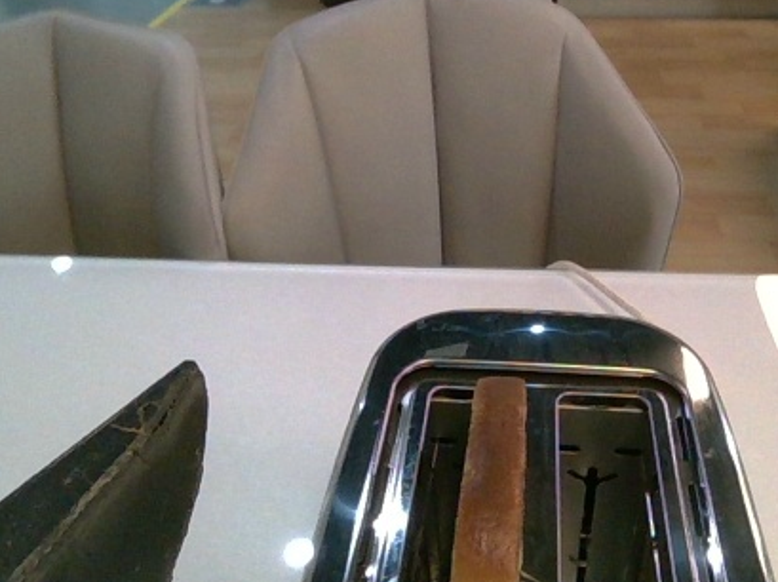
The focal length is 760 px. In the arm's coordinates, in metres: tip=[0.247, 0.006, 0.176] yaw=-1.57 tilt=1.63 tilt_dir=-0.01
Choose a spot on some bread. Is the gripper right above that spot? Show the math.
Bread: at (487, 512)
Where the gripper would land: below the picture
Error right in the picture ≈ -0.002 m
Error up in the picture ≈ 0.072 m
Picture right, in the arm's axes = (cos(yaw), sin(yaw)) = (cos(-1.57), sin(-1.57)) = (0.001, -1.000)
Picture up, in the arm's axes = (-sin(yaw), cos(yaw)) = (1.000, 0.001)
Move = error right * picture right + error up * picture up = -0.002 * (0.001, -1.000) + 0.072 * (1.000, 0.001) = (0.072, 0.002) m
Goal = tip + move = (0.247, 0.006) + (0.072, 0.002) = (0.319, 0.008) m
Length of the move = sqrt(0.072^2 + 0.002^2) = 0.072 m
Lined up (within 0.02 m)? 0.072 >= 0.02, so no
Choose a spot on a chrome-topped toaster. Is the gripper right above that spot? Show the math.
Chrome-topped toaster: at (537, 350)
Where the gripper would land: below the picture
Error right in the picture ≈ 0.024 m
Error up in the picture ≈ 0.186 m
Picture right, in the arm's axes = (cos(yaw), sin(yaw)) = (cos(-1.57), sin(-1.57)) = (0.001, -1.000)
Picture up, in the arm's axes = (-sin(yaw), cos(yaw)) = (1.000, 0.001)
Move = error right * picture right + error up * picture up = 0.024 * (0.001, -1.000) + 0.186 * (1.000, 0.001) = (0.186, -0.024) m
Goal = tip + move = (0.247, 0.006) + (0.186, -0.024) = (0.433, -0.018) m
Length of the move = sqrt(0.186^2 + (-0.024)^2) = 0.188 m
Lined up (within 0.02 m)? 0.188 >= 0.02, so no
